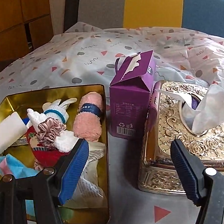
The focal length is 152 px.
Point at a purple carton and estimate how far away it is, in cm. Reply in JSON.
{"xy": [131, 100], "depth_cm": 22.2}
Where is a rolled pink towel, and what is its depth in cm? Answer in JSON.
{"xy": [89, 118], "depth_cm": 26.4}
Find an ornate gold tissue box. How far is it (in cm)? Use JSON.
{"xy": [189, 132], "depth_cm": 16.8}
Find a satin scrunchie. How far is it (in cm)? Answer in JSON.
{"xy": [49, 131], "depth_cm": 19.5}
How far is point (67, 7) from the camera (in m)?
1.02
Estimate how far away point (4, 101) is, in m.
0.29
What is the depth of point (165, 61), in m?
0.61
